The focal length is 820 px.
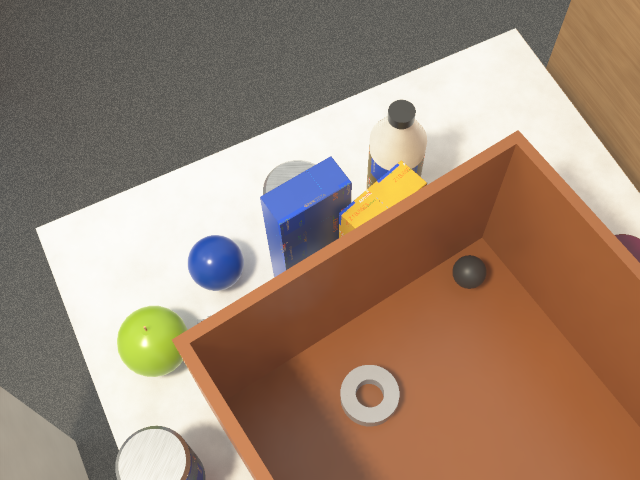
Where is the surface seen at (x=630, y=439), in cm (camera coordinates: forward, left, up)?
(91.0, -34.3, -22.1)

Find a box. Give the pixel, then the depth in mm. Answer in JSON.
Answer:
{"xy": [305, 213], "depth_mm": 821}

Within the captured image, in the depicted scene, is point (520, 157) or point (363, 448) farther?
point (363, 448)

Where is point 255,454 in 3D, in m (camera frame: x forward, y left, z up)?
(0.697, 0.055, -0.182)

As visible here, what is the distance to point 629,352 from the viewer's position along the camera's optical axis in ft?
2.779

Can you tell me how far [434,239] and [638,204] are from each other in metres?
0.305

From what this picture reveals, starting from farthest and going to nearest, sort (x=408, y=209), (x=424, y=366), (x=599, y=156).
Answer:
1. (x=599, y=156)
2. (x=424, y=366)
3. (x=408, y=209)

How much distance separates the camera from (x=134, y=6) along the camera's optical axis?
2.332 meters

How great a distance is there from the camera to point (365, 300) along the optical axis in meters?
0.946

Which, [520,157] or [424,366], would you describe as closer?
[520,157]

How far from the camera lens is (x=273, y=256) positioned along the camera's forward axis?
933 mm

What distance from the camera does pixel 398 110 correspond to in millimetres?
889

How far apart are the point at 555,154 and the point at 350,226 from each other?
0.363m

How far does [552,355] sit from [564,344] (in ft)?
0.067

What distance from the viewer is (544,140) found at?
1.082 meters

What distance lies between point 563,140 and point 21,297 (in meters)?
1.376

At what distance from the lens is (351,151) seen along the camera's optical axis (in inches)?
42.54

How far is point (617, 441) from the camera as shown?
2.984 feet
